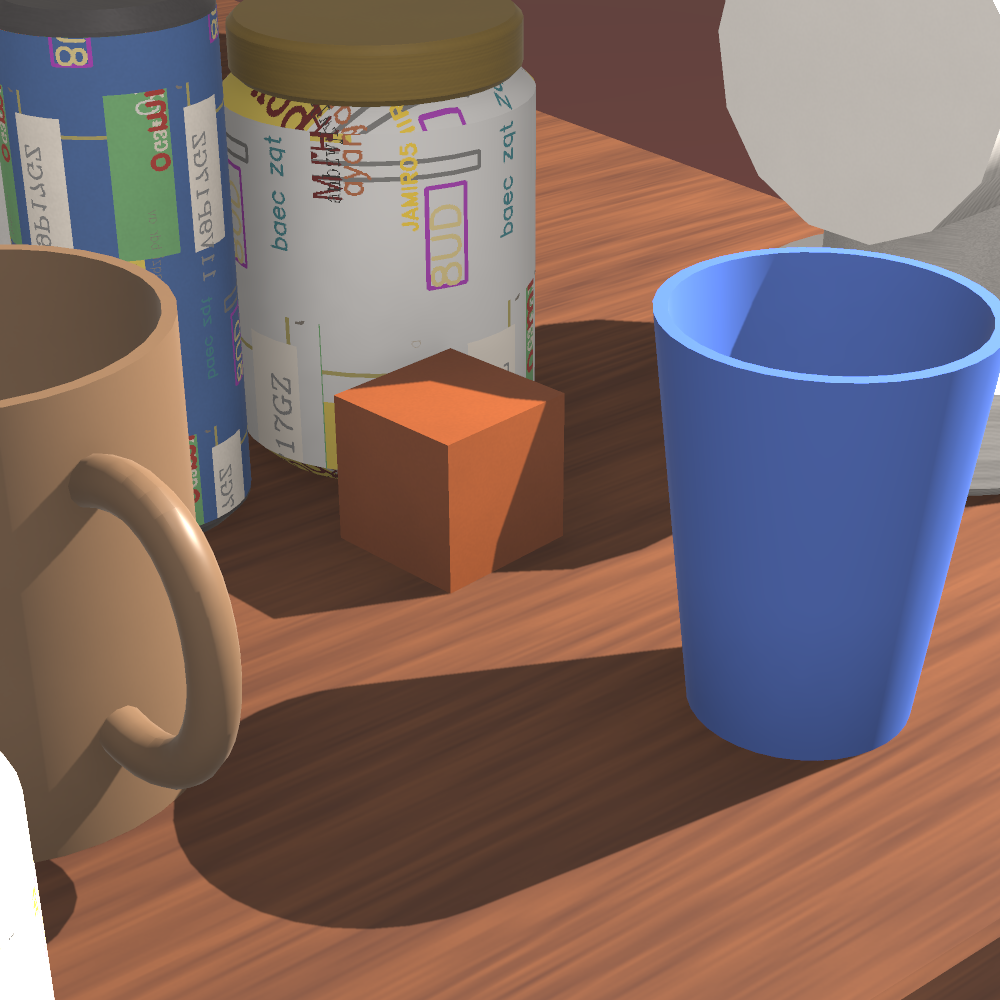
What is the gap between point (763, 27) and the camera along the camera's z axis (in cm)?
48.9

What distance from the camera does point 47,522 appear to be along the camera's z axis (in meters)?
0.340

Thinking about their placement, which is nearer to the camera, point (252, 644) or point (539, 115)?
point (252, 644)

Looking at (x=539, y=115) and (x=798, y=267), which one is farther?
(x=539, y=115)

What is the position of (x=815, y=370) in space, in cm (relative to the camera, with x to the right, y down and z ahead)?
(6.8, -2.8, 41.5)

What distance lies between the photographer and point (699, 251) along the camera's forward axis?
0.662 m

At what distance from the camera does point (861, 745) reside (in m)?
0.400

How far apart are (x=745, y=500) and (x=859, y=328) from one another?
0.205 ft

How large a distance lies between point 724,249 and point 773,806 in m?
0.316

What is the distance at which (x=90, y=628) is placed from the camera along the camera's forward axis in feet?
1.164

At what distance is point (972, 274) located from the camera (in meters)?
0.496

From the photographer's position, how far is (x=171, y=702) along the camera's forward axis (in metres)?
0.379

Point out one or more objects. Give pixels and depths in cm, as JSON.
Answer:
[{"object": "cup", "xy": [817, 483], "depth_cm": 36.0}, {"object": "block", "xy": [450, 467], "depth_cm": 44.4}]

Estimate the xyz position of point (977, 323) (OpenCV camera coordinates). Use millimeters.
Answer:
(96, -35, 385)

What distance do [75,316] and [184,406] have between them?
4.3 cm

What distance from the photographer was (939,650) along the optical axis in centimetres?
43.6

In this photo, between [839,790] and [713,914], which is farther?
[839,790]

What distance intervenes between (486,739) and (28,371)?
0.125 m
